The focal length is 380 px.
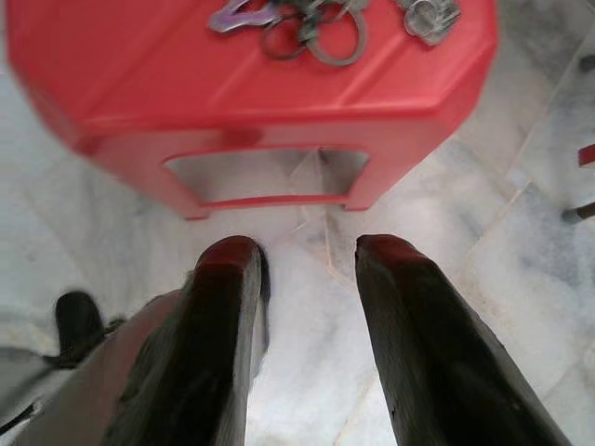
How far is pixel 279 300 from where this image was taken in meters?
0.630

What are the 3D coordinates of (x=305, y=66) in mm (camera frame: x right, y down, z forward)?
(5, -77, 187)

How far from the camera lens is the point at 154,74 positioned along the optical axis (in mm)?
189

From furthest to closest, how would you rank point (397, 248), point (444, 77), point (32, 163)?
point (32, 163), point (444, 77), point (397, 248)

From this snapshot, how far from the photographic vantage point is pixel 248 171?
0.626 meters

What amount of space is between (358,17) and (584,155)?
354mm

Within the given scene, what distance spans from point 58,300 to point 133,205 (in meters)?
0.191

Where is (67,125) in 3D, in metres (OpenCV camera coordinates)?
(-0.117, -0.048, 0.192)

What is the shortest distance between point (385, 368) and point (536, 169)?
0.700 metres

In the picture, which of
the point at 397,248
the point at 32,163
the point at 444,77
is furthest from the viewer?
the point at 32,163

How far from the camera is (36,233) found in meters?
0.620

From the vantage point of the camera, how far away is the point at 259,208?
0.627m

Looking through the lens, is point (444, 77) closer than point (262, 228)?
Yes

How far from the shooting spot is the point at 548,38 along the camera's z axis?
64.4 cm

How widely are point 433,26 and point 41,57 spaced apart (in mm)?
200

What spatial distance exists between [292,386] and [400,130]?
0.544m

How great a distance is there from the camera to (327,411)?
0.631 metres

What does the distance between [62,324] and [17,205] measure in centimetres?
21.3

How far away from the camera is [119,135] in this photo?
0.190m

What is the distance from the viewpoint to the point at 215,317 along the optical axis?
63 millimetres

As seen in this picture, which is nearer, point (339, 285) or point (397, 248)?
point (397, 248)

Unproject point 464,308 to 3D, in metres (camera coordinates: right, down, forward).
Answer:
(0.030, 0.016, 0.065)

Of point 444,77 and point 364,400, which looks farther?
point 364,400
